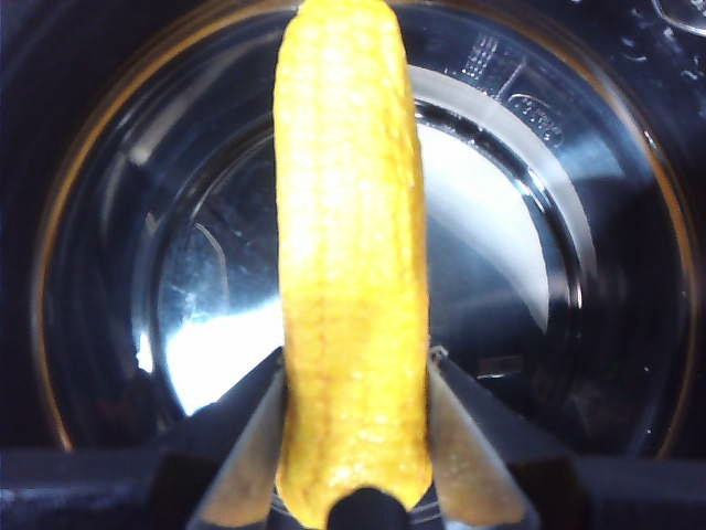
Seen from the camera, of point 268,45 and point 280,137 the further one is point 268,45.
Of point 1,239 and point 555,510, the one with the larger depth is point 1,239.
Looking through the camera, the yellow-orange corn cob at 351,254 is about 105 mm away.
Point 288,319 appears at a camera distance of 109 mm.
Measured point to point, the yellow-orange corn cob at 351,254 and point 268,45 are 82 mm apart.
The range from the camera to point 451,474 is 103 mm.
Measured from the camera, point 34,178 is 126 mm away.
